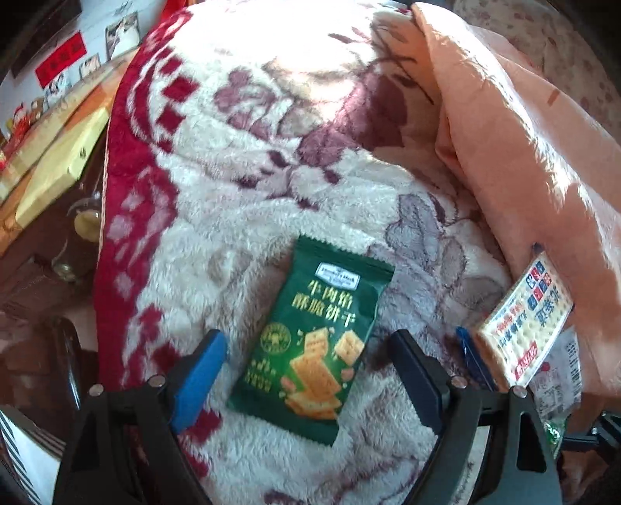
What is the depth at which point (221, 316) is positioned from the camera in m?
0.117

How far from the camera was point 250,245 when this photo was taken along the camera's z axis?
133mm

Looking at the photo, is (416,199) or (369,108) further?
(369,108)

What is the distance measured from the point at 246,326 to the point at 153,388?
59 millimetres

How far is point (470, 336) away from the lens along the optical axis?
10.7 centimetres

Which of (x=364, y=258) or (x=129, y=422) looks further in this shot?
(x=364, y=258)

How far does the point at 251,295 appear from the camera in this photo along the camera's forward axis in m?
0.122

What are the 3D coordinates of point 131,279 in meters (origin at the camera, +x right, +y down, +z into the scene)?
(-0.117, 0.008, 0.127)

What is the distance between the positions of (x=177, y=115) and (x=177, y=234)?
0.107 metres

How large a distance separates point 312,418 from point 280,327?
46 millimetres

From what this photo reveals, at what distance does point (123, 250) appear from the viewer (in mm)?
137

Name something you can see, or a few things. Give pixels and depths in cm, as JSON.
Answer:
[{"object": "dark green biscuit packet", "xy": [310, 349], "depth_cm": 10.2}, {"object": "fleece blanket", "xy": [241, 202], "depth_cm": 14.9}]

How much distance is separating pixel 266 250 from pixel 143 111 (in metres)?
0.176

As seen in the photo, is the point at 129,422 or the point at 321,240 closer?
the point at 129,422

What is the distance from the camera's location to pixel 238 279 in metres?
0.125

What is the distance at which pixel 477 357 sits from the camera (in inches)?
4.07

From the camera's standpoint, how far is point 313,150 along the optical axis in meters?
0.181

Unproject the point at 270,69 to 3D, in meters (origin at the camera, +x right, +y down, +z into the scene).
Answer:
(-0.030, -0.163, 0.145)
